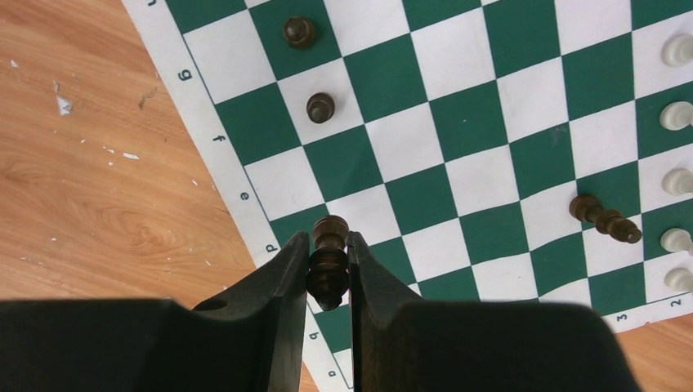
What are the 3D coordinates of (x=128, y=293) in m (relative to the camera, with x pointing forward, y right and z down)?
(0.234, -0.144, 0.067)

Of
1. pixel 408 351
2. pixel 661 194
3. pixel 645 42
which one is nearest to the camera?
pixel 408 351

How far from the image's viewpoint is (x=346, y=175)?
208 millimetres

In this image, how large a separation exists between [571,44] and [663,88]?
0.061 m

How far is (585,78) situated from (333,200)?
0.513ft

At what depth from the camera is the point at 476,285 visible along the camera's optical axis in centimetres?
23.7

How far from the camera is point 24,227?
21.6 centimetres

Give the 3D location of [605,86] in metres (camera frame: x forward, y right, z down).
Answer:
(0.193, 0.145, -0.060)

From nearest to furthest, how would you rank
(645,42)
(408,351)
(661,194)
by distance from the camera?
(408,351), (645,42), (661,194)

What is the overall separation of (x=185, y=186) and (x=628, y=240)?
245mm

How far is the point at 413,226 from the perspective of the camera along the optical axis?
22.1cm

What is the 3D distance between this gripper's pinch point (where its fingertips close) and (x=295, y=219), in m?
0.072

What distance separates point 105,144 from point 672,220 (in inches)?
13.80

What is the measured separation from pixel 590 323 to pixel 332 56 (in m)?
0.176

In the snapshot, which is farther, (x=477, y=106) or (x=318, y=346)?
(x=318, y=346)

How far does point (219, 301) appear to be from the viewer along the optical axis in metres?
0.077

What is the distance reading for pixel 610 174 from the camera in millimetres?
211

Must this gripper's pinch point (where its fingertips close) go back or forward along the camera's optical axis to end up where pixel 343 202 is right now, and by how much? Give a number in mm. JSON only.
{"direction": "forward", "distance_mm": 65}

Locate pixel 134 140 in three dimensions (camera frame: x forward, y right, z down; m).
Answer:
(0.199, -0.119, -0.030)

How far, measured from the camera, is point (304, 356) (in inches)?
10.04

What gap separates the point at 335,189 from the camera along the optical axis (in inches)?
8.30

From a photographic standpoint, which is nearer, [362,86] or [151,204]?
[362,86]

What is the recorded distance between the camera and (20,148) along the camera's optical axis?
0.652 feet

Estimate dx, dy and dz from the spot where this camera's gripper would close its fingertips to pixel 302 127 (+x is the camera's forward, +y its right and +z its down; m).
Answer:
(0.049, -0.017, -0.057)

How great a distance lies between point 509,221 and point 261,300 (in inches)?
7.45

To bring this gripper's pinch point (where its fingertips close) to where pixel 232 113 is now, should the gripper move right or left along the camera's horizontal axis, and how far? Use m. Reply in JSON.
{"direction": "left", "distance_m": 0.055}
